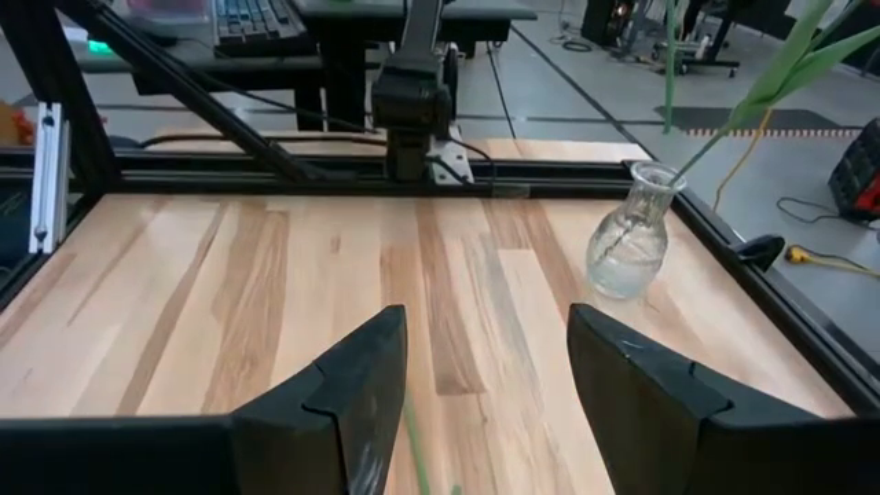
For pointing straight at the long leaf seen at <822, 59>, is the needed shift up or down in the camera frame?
up

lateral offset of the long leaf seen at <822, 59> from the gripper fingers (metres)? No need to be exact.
right 0.25 meters

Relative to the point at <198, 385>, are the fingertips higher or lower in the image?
higher

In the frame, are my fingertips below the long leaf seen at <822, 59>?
yes

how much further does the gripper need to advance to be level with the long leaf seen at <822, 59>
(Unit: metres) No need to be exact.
~0.23 meters

